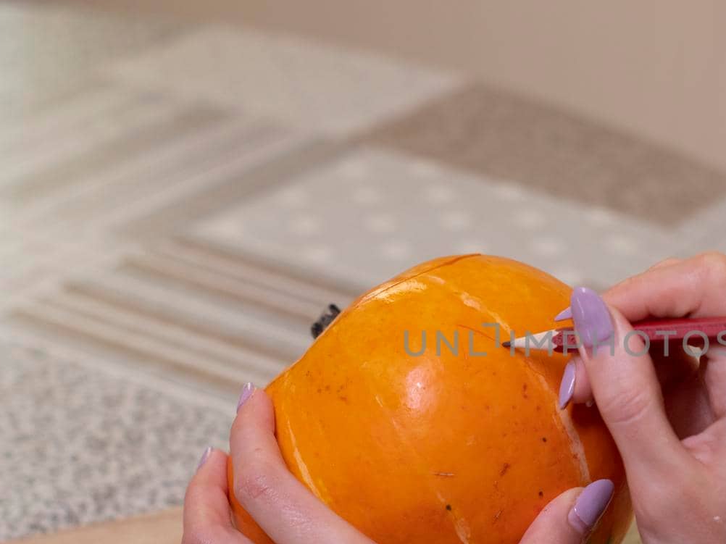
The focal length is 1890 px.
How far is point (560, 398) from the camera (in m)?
0.741
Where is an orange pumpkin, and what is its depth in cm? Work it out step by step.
Position in the image: (443, 422)
Edges: (307, 349), (627, 523)
Size in pixels = sqrt((627 - 307)^2 + (523 - 349)^2) = 364 px
True size ≈ 14.3 cm
Depth = focal length * true size / size in pixels = 1890 * 14.3 / 364 = 74.2 cm
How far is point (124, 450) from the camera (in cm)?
98.9
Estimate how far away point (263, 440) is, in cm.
74.4
